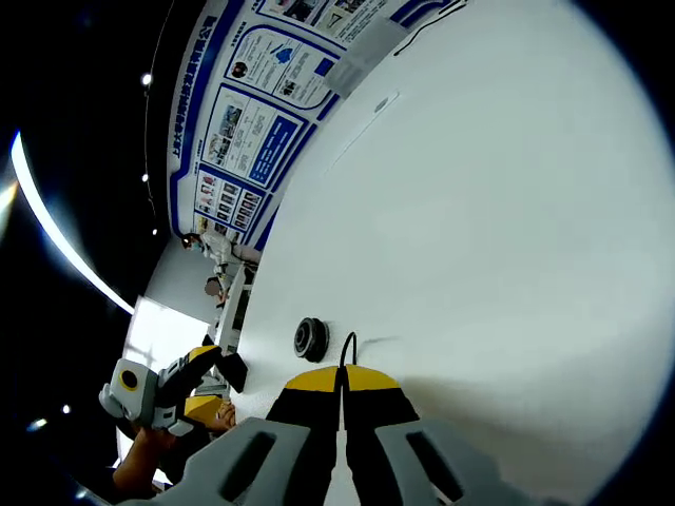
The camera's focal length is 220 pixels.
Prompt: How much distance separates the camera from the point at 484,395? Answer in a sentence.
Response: Measured from the camera, the point at 484,395 is 0.07 m away.

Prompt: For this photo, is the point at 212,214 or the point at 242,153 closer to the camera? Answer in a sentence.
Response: When the point at 212,214 and the point at 242,153 are compared by distance to the camera, the closer is the point at 242,153.

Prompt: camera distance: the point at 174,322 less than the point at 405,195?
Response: No

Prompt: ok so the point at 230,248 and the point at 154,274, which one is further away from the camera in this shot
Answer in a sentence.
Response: Between the point at 154,274 and the point at 230,248, the one that lies farther from the camera is the point at 154,274.

